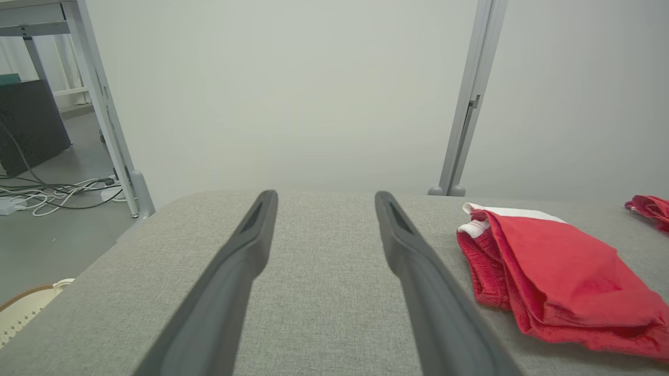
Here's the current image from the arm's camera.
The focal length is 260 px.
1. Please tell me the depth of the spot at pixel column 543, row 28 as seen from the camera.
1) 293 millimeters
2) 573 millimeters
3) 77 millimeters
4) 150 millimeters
2
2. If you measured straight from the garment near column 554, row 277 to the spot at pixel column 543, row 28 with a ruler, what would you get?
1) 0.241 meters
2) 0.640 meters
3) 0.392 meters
2
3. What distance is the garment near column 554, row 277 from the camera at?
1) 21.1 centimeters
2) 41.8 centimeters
1
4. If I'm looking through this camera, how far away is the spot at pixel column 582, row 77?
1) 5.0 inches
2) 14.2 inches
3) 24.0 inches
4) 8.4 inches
3
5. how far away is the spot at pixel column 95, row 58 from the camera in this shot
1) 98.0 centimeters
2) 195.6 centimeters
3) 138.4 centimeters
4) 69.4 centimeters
4
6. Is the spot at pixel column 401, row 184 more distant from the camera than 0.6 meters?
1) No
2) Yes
2
